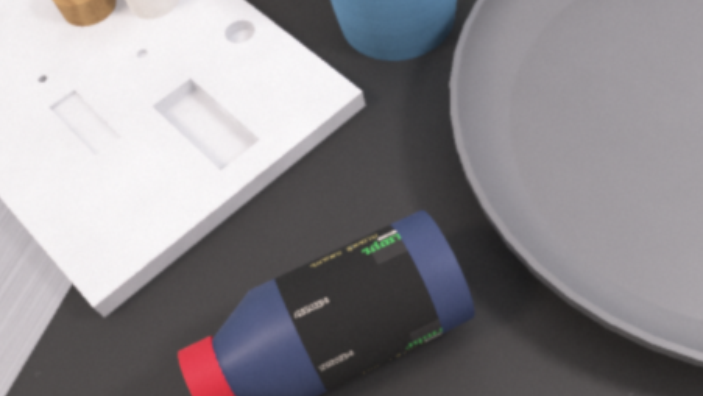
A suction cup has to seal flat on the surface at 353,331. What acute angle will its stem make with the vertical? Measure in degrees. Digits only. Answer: 43
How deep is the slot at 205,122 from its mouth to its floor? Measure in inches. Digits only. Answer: 0.4
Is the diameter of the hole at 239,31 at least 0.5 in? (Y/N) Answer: Y.
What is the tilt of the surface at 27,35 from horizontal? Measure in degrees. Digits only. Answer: 0
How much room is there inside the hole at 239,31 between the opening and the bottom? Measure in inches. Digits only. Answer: 0.3
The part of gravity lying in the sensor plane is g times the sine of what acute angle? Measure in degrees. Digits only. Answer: 33
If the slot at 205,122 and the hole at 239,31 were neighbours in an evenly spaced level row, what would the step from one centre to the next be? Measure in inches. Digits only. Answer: 2.4
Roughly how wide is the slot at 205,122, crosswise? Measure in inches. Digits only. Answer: 1.0
